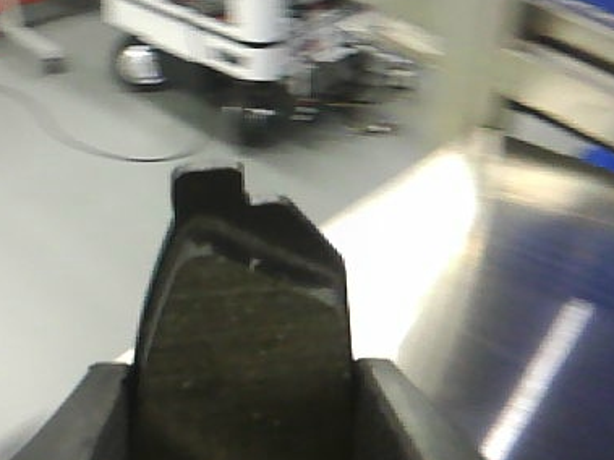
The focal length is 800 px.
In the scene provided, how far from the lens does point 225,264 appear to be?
11.0 centimetres

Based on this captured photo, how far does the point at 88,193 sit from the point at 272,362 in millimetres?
2048

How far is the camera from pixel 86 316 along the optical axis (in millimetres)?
1685

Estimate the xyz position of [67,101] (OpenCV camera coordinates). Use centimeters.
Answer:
(-76.9, -41.4, 251.0)

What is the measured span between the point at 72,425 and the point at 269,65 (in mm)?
2060

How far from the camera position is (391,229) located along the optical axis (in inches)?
23.23

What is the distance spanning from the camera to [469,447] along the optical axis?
0.097 meters

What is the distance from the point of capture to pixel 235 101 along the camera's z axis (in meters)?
2.237

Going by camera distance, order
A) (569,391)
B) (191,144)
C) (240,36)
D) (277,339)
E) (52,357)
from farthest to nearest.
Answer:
(191,144) > (240,36) > (52,357) > (569,391) > (277,339)

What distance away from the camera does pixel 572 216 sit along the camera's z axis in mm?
611

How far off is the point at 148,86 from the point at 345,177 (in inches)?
31.07

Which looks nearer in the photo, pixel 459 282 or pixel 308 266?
pixel 308 266

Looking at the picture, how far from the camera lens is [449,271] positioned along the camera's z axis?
0.553 meters

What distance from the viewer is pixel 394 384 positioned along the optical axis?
0.112 metres

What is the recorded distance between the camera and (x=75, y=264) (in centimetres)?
182.7

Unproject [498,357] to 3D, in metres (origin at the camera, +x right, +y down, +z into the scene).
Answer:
(0.112, 0.075, 0.485)

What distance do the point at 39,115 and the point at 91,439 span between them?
2.496m

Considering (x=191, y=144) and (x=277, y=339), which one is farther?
(x=191, y=144)

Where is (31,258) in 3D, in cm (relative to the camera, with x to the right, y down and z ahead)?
(-64.9, 6.7, 184.3)

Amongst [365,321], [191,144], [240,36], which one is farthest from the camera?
[191,144]

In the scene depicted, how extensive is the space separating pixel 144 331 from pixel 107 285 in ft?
5.638

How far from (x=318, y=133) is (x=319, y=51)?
0.265m

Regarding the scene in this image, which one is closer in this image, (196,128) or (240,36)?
(240,36)
